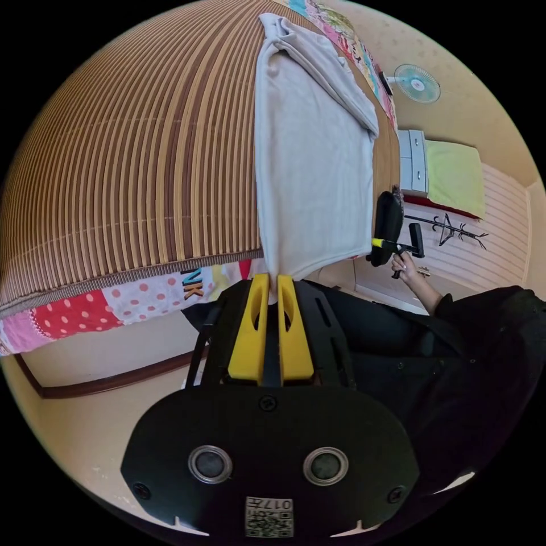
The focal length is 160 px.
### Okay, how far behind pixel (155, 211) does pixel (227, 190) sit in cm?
4.2

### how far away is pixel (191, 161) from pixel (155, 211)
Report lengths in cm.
6.4

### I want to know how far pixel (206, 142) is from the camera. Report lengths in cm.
12.7

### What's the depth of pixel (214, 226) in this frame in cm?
17.1

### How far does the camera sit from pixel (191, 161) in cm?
12.7

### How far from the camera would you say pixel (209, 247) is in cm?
17.5

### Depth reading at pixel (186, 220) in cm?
14.7

